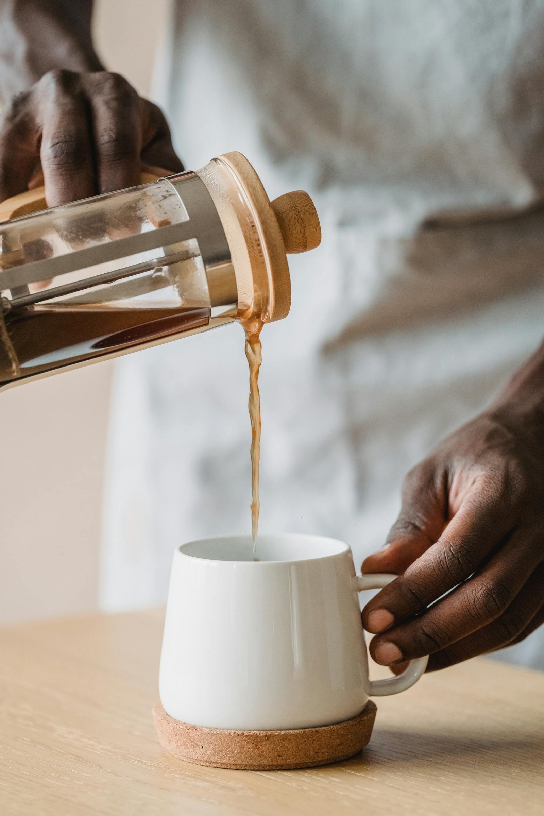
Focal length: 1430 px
1. If I drew a straight line from the mug rim at pixel (265,562) to the bamboo lid at pixel (260,233), how long would it be?
About 150 mm
2. Let me check the distance from the surface at (343,588) to the white ceramic mug at pixel (269,635).
About 45 mm
3. The surface at (24,61) is how far from the cork coaster at pixel (264,743)?
About 451 mm
4. What distance separates the surface at (185,315) from the surface at (242,599)?
About 133 mm
5. How far into the scene is the mug rim, counting from the camera?
About 660 mm
6. How far from the camera would you say the cork coaster is?
About 661 mm
7. Would you say the bamboo lid lies more than 290 mm from where the camera is? (Y/N)
Y
8. The surface at (24,61) and the surface at (185,315): which is further from the camera?
The surface at (24,61)
